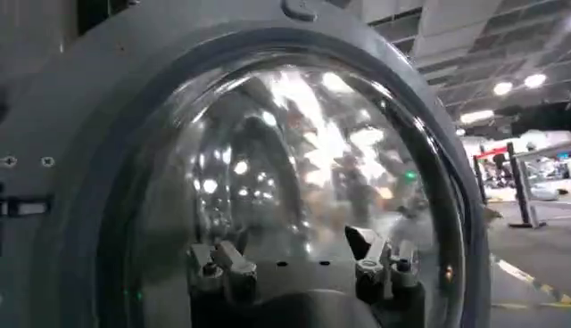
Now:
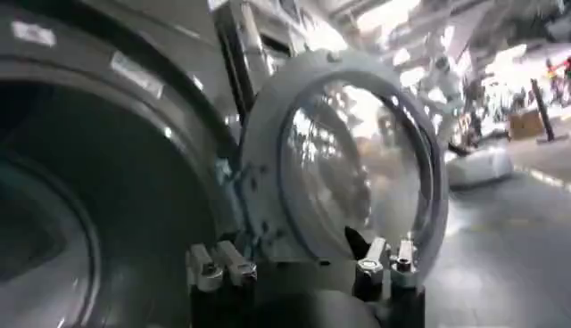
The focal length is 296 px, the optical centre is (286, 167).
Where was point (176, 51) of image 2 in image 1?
out of view
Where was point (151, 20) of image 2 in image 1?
out of view
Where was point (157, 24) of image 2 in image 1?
out of view
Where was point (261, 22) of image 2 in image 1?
out of view
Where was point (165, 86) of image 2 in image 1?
out of view
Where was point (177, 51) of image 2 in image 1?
out of view
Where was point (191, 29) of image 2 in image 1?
out of view
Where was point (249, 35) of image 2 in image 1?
out of view
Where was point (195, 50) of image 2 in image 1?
out of view
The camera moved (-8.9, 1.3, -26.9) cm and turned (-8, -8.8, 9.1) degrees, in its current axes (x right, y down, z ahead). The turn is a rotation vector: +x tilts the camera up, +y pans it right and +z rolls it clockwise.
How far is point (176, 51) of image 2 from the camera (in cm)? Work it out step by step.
In image 1: out of view, so can't triangulate
Depth by eye ≈ 44.7 cm
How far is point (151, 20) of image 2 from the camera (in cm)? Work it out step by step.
In image 1: out of view, so can't triangulate
Depth by eye ≈ 41.5 cm
